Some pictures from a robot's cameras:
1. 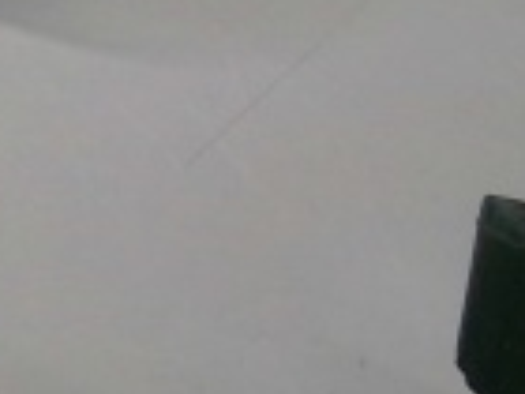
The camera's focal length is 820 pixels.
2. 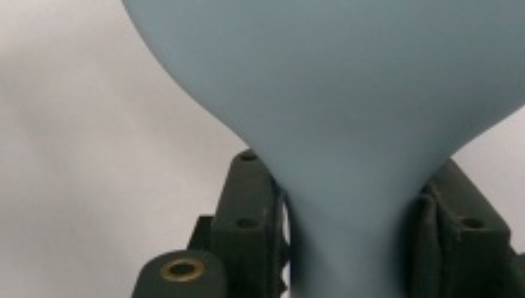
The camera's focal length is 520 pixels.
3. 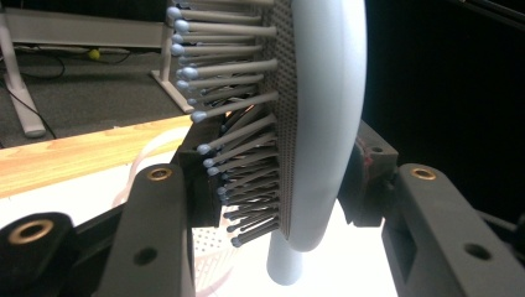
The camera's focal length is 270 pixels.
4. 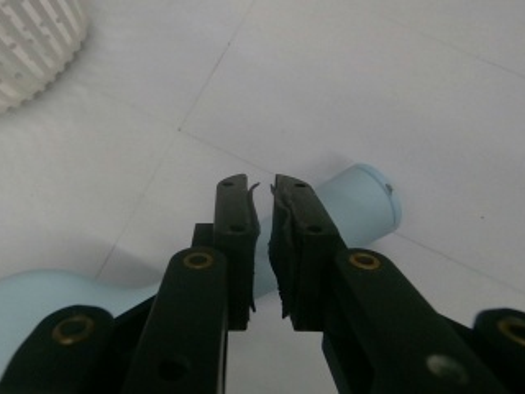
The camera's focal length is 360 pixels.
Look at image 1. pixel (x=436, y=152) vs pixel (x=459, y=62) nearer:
pixel (x=436, y=152)
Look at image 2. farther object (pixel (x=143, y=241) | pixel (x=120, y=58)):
pixel (x=120, y=58)
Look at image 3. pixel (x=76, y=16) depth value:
51.0 inches
